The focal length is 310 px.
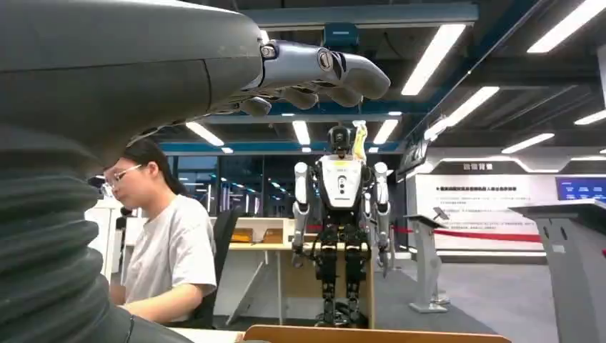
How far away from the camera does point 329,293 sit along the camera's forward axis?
1924 millimetres

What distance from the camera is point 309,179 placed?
2.044 meters

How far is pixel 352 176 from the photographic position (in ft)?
6.313

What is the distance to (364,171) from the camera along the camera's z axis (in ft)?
6.550
